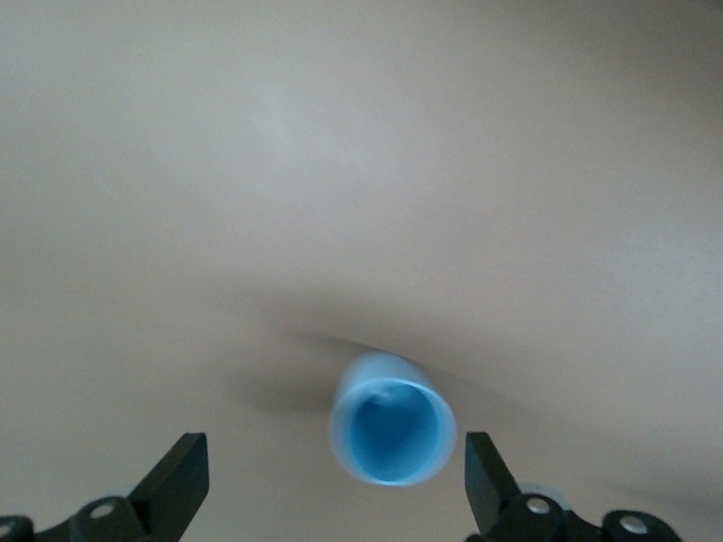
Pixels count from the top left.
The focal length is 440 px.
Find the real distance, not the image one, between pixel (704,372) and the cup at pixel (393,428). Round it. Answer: 31 centimetres
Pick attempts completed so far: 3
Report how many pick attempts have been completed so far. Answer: 3 pick attempts
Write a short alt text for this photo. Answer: A blue cup sits on a plain pale surface between two black gripper fingers.
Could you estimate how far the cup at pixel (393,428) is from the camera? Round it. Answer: 39 centimetres
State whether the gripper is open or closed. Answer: The gripper is open, with a wide gap between its fingers.
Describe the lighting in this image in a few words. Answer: Dim and soft, with blurry shadows.
